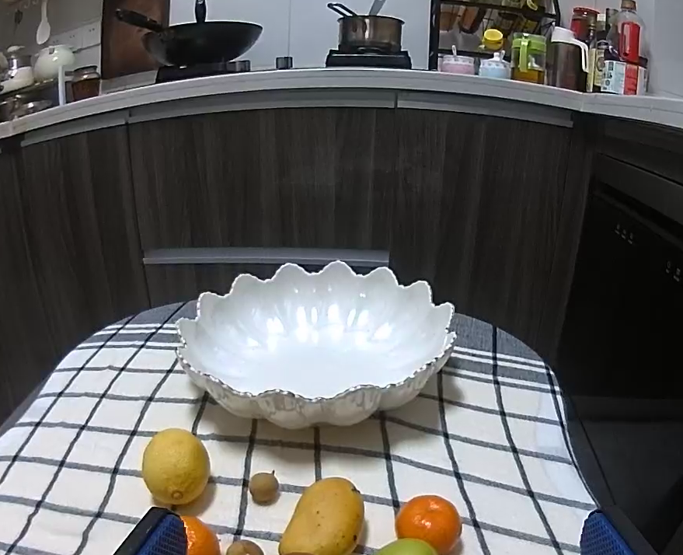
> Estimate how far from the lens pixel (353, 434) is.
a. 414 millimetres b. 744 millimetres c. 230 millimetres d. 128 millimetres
a
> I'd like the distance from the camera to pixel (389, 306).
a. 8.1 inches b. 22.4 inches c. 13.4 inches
b
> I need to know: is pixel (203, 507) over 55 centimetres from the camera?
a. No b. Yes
a
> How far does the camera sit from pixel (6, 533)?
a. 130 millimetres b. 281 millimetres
b
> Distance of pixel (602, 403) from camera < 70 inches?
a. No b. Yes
b
